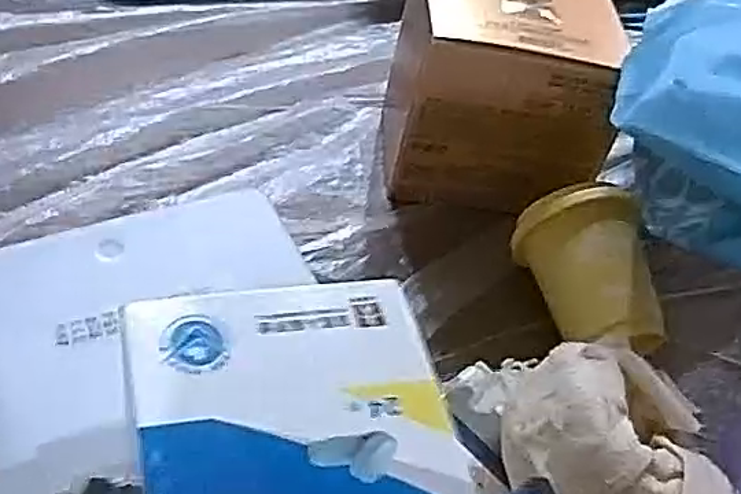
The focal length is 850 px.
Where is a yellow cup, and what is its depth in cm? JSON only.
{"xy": [582, 266], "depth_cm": 19.7}
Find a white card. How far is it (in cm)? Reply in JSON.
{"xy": [99, 340], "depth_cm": 16.5}
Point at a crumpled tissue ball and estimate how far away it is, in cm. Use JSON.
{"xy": [609, 448], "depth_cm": 14.1}
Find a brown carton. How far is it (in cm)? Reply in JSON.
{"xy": [502, 78], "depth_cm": 20.3}
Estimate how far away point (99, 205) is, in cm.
21.9
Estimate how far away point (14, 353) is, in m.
0.159
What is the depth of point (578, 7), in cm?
21.4
